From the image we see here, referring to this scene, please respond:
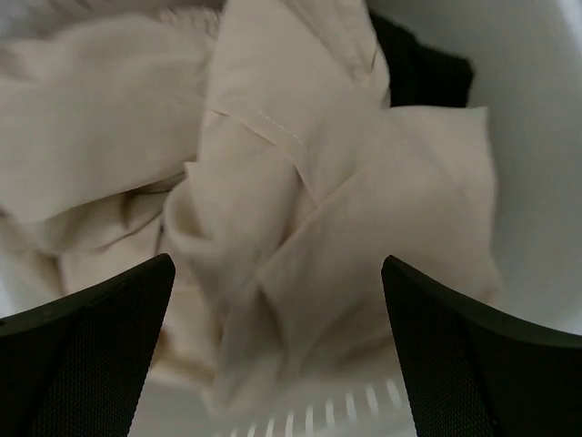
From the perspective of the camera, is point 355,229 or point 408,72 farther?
point 408,72

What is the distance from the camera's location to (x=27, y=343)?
0.227 ft

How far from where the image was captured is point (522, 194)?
0.726ft

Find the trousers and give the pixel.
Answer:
[300,209]

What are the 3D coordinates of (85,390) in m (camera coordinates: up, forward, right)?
(-0.042, 0.088, -0.052)

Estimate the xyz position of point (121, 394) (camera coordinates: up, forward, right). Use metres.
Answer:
(-0.052, 0.107, -0.051)

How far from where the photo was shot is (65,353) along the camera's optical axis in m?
0.080

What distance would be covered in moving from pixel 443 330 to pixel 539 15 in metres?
0.194

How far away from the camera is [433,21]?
0.812ft

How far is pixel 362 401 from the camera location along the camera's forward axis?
19.6cm

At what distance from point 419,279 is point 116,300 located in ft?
0.306

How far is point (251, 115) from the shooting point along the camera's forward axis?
0.168 metres

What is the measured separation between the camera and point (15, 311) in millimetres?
207

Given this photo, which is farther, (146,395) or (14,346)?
(146,395)

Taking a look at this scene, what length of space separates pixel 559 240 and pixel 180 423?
252 millimetres

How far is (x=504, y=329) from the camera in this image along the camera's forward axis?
76 mm

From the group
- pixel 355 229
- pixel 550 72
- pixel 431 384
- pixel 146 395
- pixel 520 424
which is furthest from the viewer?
pixel 146 395
